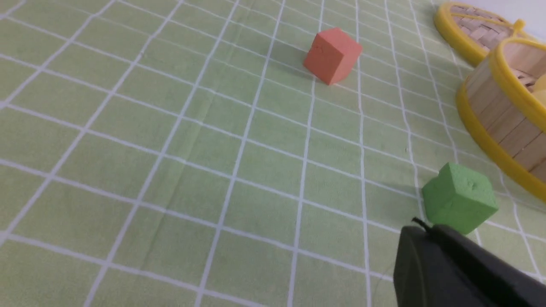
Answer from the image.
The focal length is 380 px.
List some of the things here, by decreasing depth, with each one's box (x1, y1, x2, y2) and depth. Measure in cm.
round wooden box: [434, 2, 532, 67]; 53.8 cm
round wooden box: [456, 38, 546, 202]; 37.1 cm
red block: [303, 28, 363, 85]; 34.8 cm
green block: [422, 163, 498, 235]; 26.9 cm

